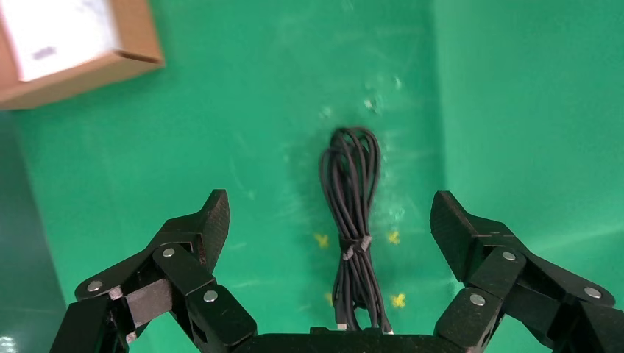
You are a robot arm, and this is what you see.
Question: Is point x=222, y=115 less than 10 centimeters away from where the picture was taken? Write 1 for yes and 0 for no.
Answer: 0

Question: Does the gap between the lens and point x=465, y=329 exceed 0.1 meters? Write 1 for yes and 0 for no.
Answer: 0

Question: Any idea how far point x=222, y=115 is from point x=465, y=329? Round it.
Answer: Roughly 22 centimeters

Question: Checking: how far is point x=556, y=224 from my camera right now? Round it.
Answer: Roughly 23 centimeters

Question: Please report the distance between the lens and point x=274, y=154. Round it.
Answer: Roughly 25 centimeters

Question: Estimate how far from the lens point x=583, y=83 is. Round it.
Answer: Roughly 21 centimeters

